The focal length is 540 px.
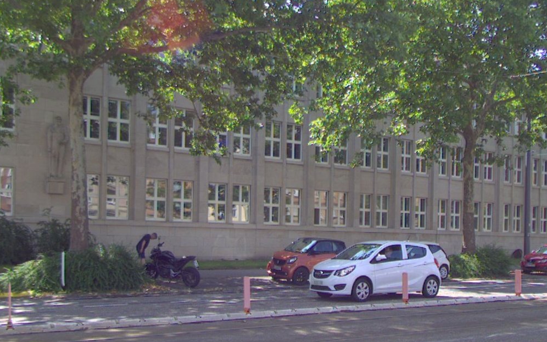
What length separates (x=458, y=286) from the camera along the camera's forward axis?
16.4 m

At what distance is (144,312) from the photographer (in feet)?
34.6

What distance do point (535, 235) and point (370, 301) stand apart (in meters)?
34.8

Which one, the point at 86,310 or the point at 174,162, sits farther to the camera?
the point at 174,162

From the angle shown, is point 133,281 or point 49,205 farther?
point 49,205

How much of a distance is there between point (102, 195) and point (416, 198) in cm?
2043

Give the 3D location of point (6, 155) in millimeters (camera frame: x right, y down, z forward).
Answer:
(-11368, -611, 23031)

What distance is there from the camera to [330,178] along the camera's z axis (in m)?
32.1

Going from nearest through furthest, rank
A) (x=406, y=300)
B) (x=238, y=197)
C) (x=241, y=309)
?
1. (x=241, y=309)
2. (x=406, y=300)
3. (x=238, y=197)

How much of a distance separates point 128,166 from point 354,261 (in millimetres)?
15841

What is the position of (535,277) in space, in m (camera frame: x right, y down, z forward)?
(10.07, 3.94, 20.73)

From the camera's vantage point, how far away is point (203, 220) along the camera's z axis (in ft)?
89.5

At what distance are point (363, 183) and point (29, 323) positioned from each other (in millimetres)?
26558

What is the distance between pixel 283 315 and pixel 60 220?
55.6 feet

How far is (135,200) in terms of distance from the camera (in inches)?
1011

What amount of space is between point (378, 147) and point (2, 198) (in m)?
21.9

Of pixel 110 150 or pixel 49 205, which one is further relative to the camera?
pixel 110 150

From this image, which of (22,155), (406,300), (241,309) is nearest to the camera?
(241,309)

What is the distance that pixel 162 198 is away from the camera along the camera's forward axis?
1059 inches

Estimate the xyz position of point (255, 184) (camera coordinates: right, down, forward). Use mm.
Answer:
(-964, 744, 29183)

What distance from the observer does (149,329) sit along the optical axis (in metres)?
8.29

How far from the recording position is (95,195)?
82.7 feet

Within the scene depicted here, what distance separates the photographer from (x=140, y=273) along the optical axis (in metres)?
15.9
